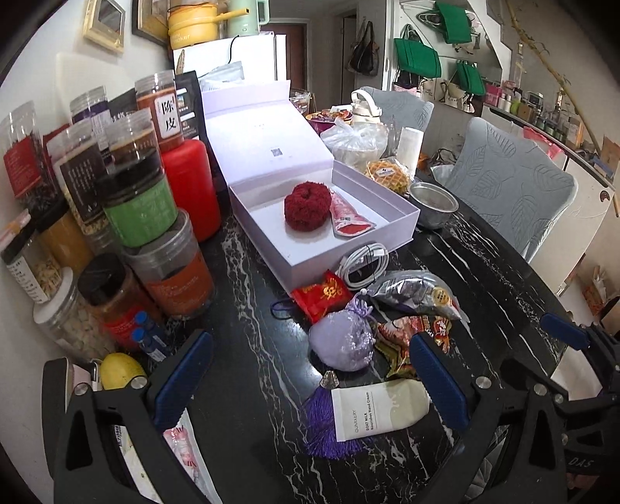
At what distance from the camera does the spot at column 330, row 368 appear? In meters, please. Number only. 0.223
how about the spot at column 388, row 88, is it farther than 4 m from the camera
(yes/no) No.
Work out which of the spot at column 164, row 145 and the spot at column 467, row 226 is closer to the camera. spot at column 164, row 145
